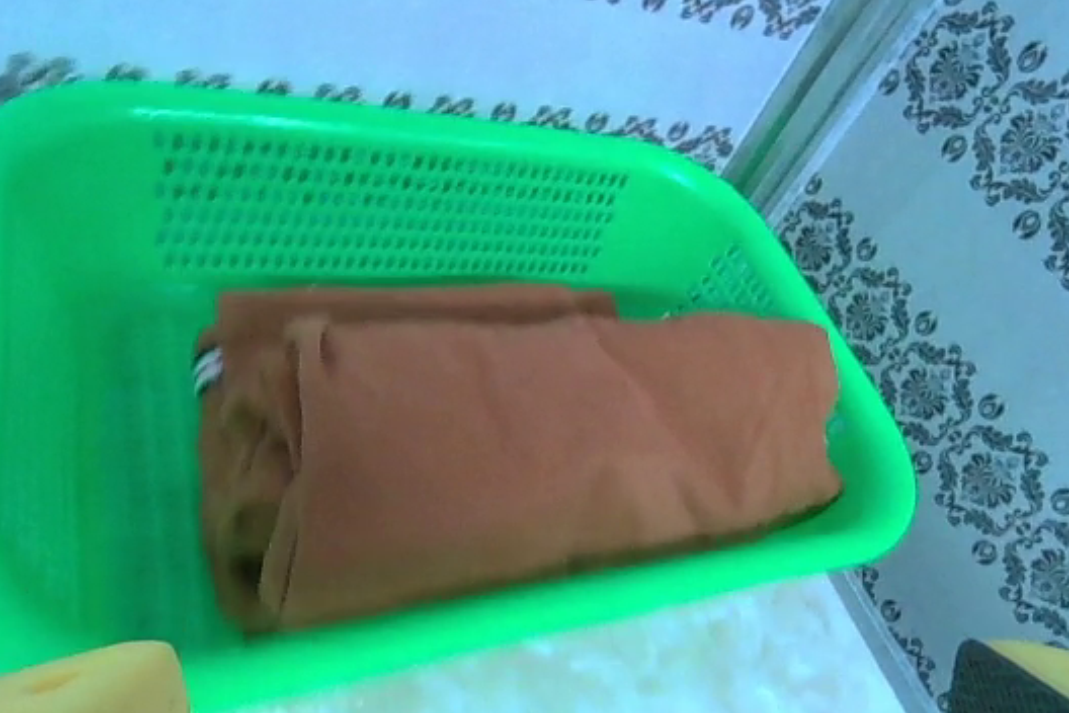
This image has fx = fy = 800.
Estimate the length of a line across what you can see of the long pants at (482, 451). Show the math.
Real size ≈ 26.6 cm
Opposite edges: (200, 464), (825, 437)
Apparent size = √((825 − 200)² + (464 − 437)²) = 626 px
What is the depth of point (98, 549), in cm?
30.3
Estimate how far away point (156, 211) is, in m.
0.35
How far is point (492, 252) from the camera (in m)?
0.47
